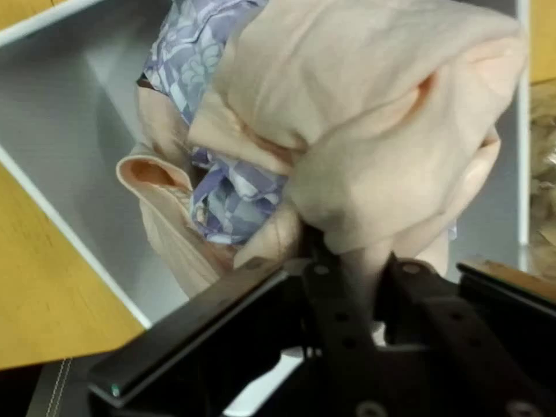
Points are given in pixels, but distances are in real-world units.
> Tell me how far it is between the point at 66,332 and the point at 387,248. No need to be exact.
22 inches
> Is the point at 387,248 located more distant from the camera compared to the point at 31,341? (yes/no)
no
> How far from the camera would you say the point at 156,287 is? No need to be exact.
14 inches
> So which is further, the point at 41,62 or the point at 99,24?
the point at 99,24
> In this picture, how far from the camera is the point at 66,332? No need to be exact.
22 inches
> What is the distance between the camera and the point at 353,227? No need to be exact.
5 inches
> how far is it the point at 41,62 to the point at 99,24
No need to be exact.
3 inches
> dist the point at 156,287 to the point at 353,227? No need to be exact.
11 inches
